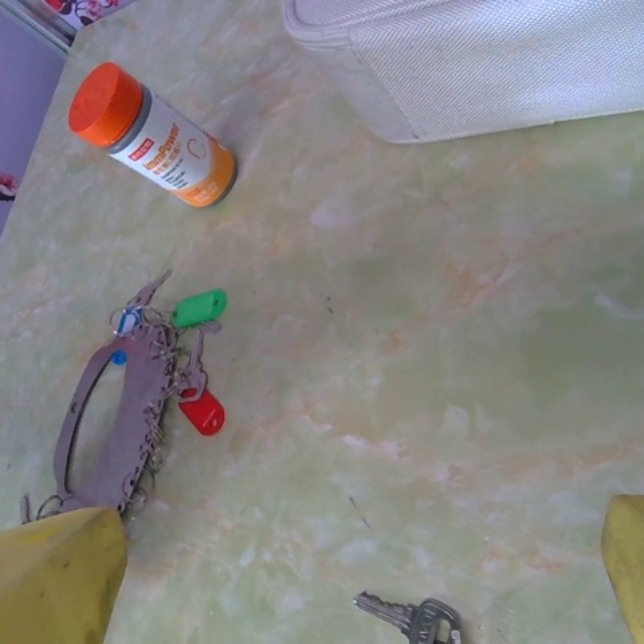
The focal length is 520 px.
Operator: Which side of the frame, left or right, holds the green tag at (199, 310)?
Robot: left
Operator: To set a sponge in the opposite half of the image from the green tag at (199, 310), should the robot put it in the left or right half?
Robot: right
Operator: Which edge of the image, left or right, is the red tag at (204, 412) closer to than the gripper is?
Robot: left
